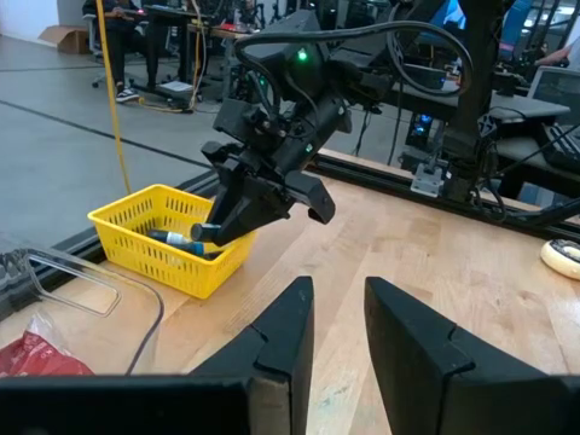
Must the end effector translate rightward to align with the yellow basket at 160,207? (Y/N)
N
How far is the yellow basket at 160,207 beyond where the jaws currently end, along the gripper axis (cm)? No need to be exact.
37
